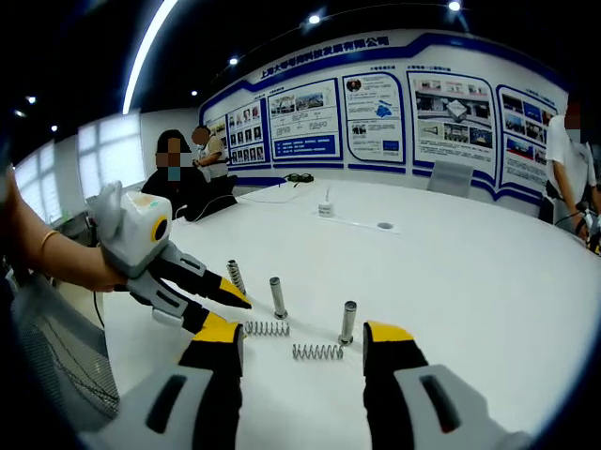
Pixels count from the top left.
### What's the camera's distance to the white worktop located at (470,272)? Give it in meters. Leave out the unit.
0.258

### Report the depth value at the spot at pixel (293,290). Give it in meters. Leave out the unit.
0.280

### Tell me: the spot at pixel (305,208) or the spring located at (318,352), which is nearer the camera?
spring located at (318,352)

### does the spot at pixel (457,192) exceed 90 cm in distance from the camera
yes

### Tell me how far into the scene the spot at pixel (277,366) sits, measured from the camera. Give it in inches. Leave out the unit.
6.5

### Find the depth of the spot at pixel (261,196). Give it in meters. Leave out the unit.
0.868

